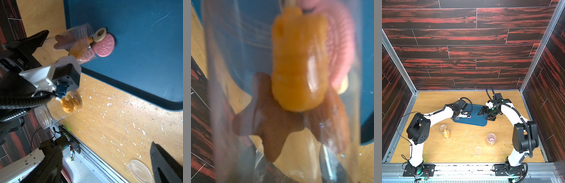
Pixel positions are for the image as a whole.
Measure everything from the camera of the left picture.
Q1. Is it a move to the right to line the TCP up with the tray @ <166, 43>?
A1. yes

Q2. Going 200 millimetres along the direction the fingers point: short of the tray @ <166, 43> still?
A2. no

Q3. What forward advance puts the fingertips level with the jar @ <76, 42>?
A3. ~135 millimetres

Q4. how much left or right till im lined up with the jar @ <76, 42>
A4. 52 millimetres left

